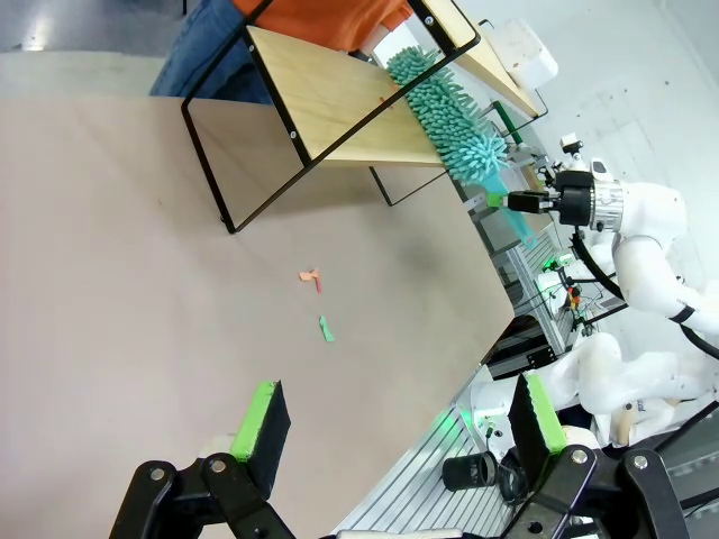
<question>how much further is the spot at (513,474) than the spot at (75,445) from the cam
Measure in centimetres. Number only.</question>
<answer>74.4</answer>
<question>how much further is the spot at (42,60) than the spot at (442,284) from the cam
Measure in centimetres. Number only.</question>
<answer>19.6</answer>
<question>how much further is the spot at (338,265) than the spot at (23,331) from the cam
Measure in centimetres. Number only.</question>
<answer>35.2</answer>
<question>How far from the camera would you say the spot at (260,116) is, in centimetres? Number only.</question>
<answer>62.2</answer>
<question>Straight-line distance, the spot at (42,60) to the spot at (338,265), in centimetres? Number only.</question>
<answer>148.4</answer>
